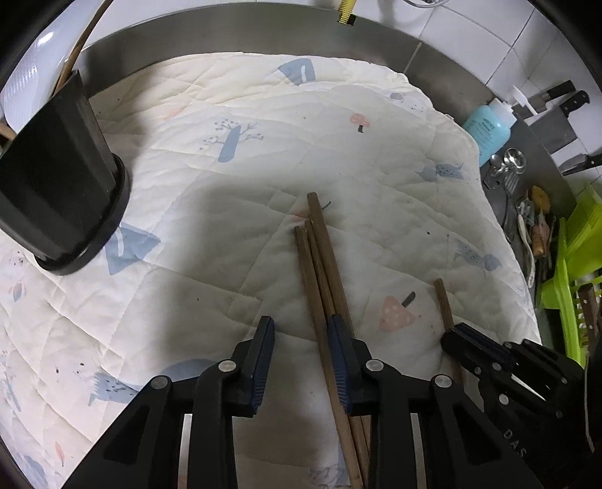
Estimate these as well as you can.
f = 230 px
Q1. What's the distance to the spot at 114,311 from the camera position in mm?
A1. About 109 mm

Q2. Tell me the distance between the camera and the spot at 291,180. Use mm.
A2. About 167 mm

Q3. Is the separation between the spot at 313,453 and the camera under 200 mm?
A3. Yes

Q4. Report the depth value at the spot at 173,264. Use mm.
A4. About 129 mm

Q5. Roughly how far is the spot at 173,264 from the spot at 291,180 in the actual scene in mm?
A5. About 103 mm

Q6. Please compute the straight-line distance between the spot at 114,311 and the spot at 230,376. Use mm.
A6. About 100 mm

